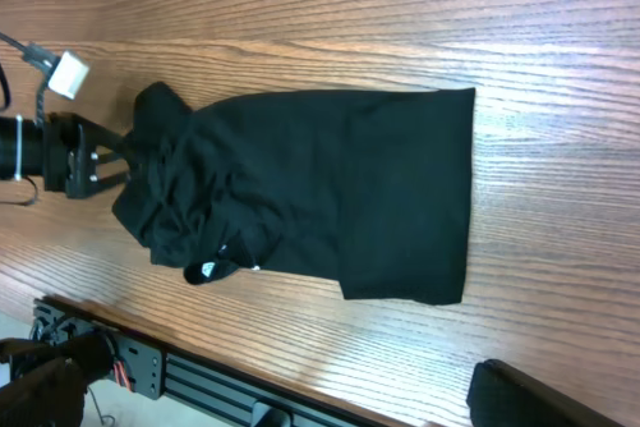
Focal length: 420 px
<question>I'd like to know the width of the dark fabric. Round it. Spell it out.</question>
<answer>eighteen centimetres</answer>
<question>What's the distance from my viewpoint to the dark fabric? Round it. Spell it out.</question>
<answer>forty centimetres</answer>
